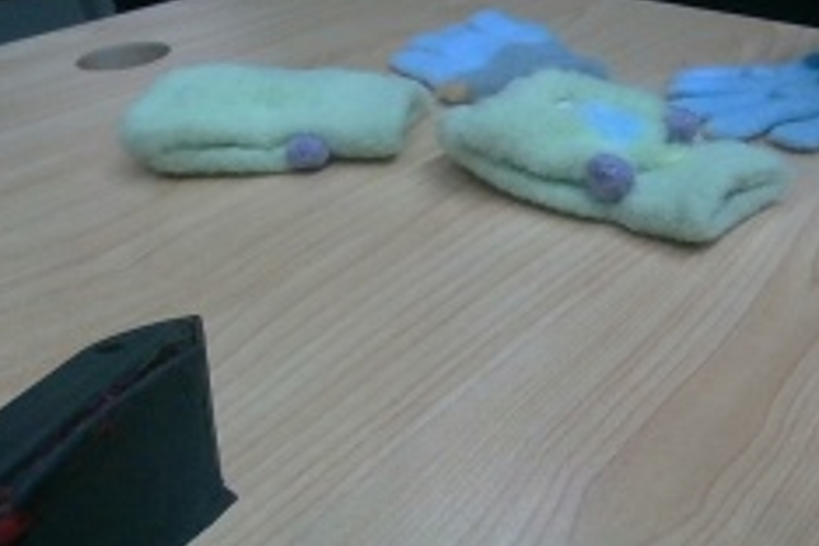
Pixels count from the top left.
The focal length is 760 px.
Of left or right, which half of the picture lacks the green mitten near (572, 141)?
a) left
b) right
a
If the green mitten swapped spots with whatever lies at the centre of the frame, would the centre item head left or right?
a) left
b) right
b
